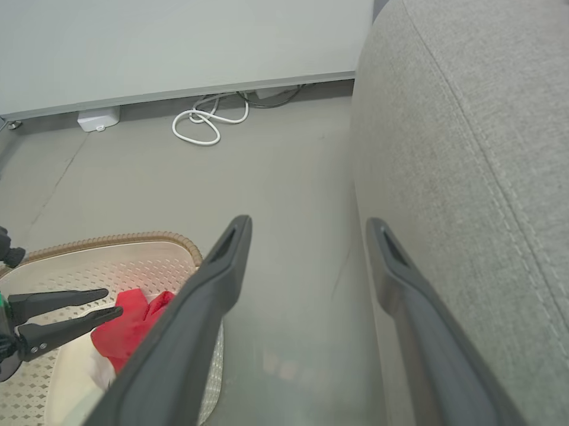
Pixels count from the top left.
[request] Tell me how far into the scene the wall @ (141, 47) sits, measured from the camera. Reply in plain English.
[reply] Judging by eye, the wall @ (141, 47) is 61.1 centimetres from the camera.
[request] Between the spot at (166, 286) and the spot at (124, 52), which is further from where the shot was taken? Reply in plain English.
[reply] Checking the spot at (124, 52) against the spot at (166, 286), the farther from the camera turns out to be the spot at (124, 52).
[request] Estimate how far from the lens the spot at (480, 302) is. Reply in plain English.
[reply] From where the picture was taken, the spot at (480, 302) is about 12.5 centimetres away.
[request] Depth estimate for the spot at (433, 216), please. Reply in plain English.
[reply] The camera sees the spot at (433, 216) at a depth of 16.4 centimetres.
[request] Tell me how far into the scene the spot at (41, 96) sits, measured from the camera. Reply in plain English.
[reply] The range from the camera to the spot at (41, 96) is 70.2 centimetres.
